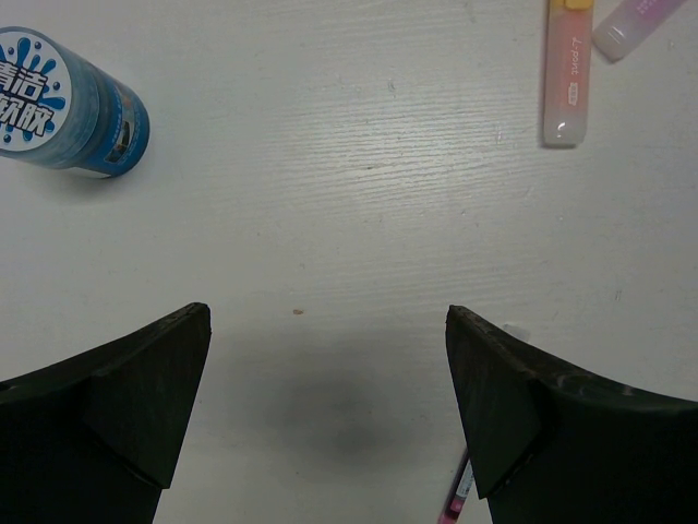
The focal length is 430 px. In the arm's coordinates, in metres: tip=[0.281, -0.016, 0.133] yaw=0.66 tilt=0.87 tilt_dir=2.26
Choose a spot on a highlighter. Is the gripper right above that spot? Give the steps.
Highlighter: at (570, 19)
Spot straight below the gripper: (340, 290)
Gap right in the image ≈ 0.133 m
Gap up in the image ≈ 0.157 m
Image right, in the arm's axes = (cos(yaw), sin(yaw)) = (cos(0.66), sin(0.66)) = (0.790, 0.613)
Image up, in the arm's axes = (-sin(yaw), cos(yaw)) = (-0.613, 0.790)
Move = gap right × image right + gap up × image up = 0.133 × (0.790, 0.613) + 0.157 × (-0.613, 0.790) = (0.009, 0.206) m
New position = tip + move = (0.281, -0.016) + (0.009, 0.206) = (0.290, 0.190) m
Distance to move = √(0.009² + 0.206²) = 0.206 m
Lined up (within 0.02 m)? 0.206 ≥ 0.02, so no
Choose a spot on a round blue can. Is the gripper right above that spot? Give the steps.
Round blue can: at (69, 115)
Spot straight below the gripper: (340, 290)
Gap right in the image ≈ -0.130 m
Gap up in the image ≈ 0.091 m
Image right, in the arm's axes = (cos(yaw), sin(yaw)) = (cos(0.66), sin(0.66)) = (0.790, 0.613)
Image up, in the arm's axes = (-sin(yaw), cos(yaw)) = (-0.613, 0.790)
Move = gap right × image right + gap up × image up = -0.130 × (0.790, 0.613) + 0.091 × (-0.613, 0.790) = (-0.158, -0.008) m
New position = tip + move = (0.281, -0.016) + (-0.158, -0.008) = (0.123, -0.024) m
Distance to move = √((-0.158)² + (-0.008)²) = 0.158 m
Lined up (within 0.02 m)? 0.158 ≥ 0.02, so no
